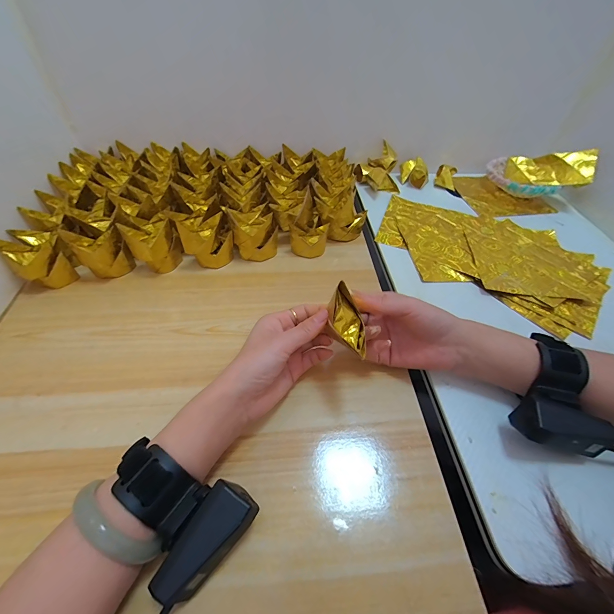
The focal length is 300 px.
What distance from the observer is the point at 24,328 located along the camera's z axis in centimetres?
34.3

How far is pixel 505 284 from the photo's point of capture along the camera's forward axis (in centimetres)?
39.2

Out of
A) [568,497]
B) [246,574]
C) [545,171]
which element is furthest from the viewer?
[545,171]

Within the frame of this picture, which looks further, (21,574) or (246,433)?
(246,433)

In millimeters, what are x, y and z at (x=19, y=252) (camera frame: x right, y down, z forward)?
(-340, -65, 360)

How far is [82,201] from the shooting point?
0.418m

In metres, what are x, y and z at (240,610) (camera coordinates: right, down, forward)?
(-0.044, 0.201, 0.201)

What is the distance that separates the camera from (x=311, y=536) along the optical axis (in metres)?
0.229

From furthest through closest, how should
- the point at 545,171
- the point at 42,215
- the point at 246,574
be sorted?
the point at 545,171 > the point at 42,215 > the point at 246,574

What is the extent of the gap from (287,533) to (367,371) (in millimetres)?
157

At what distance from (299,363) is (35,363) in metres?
0.274

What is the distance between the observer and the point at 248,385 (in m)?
0.237

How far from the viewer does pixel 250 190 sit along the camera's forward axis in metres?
0.463

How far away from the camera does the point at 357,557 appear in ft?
0.731

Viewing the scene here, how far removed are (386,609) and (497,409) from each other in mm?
186

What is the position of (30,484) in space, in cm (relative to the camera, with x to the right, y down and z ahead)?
(-22.3, 14.3, 24.6)

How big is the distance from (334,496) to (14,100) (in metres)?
0.642

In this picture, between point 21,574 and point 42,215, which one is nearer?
point 21,574

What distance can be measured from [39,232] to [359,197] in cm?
46.6

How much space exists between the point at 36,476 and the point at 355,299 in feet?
0.998

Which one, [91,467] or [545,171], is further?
[545,171]

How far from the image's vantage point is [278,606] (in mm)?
203

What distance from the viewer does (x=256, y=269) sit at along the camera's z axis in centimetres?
42.4
